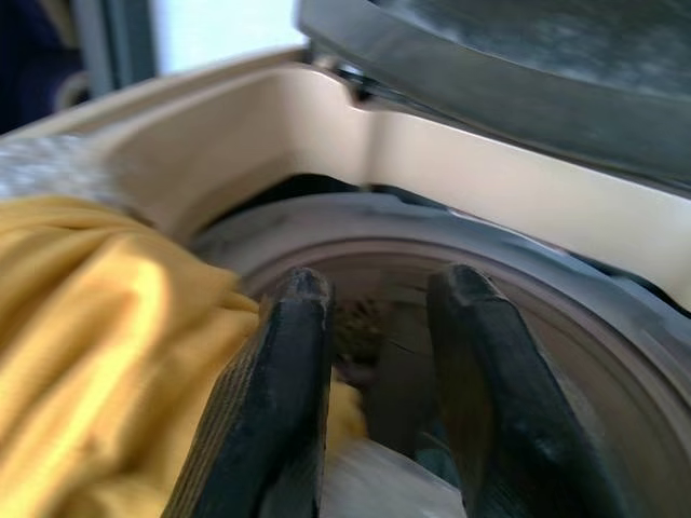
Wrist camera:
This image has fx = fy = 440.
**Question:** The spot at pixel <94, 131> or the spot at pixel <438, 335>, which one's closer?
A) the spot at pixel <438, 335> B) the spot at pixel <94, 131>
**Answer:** A

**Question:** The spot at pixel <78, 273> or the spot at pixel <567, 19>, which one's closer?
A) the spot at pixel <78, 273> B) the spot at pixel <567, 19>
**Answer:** A

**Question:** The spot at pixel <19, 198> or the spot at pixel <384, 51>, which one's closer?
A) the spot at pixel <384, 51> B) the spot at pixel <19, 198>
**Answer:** B

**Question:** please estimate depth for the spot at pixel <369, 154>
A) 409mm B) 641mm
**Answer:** A

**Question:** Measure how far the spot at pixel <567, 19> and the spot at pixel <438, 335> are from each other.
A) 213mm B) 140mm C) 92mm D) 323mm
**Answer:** D

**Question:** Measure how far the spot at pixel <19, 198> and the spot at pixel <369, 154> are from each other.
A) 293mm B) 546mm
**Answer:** A

